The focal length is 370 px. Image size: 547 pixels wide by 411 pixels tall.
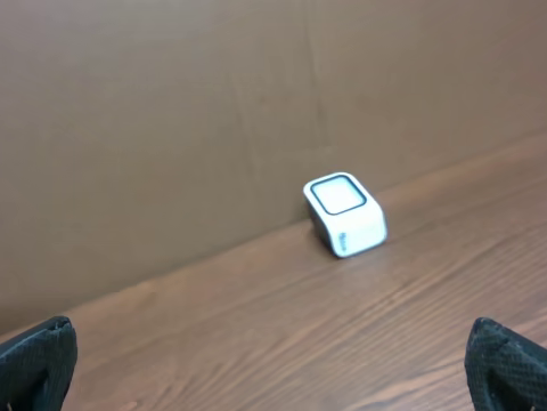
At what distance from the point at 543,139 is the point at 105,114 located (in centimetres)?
85.8

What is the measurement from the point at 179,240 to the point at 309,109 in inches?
12.81

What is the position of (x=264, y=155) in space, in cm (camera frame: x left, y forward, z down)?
(1.6, 65.3, -8.7)

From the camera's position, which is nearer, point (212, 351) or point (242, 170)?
point (212, 351)

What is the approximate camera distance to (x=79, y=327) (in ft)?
1.852

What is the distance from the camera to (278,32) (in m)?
0.590

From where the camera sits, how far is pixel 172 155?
60.4cm

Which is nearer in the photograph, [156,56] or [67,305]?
[156,56]

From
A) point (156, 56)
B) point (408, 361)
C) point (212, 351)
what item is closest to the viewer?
point (408, 361)

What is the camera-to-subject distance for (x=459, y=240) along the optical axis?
21.50 inches

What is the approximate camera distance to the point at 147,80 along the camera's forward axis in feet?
1.823

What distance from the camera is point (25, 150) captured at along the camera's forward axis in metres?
0.536

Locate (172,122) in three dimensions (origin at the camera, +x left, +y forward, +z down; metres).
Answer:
(0.161, 0.587, -0.132)

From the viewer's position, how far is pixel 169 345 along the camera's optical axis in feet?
1.592

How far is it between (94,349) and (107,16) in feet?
1.535

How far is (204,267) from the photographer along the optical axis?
64.0cm

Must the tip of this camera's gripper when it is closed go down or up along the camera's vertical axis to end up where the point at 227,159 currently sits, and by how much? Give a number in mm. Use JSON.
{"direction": "up", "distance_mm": 113}

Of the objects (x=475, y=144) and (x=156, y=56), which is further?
(x=475, y=144)

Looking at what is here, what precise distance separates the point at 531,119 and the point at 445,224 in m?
0.425

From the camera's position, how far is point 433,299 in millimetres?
453

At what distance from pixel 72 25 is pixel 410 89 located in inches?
22.47

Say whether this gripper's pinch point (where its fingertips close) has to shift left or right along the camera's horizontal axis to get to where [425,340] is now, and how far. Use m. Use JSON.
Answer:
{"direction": "right", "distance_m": 0.168}

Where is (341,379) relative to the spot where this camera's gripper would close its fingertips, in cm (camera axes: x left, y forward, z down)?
(-7.3, 28.7, 14.6)

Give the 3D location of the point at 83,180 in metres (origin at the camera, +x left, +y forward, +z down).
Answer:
(0.300, 0.575, -0.039)

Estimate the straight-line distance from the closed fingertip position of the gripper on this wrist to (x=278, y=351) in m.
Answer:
0.366

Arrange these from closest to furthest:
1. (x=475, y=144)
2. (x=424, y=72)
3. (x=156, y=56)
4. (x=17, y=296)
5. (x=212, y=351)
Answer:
(x=212, y=351)
(x=156, y=56)
(x=17, y=296)
(x=424, y=72)
(x=475, y=144)

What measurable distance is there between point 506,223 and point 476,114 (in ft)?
0.989
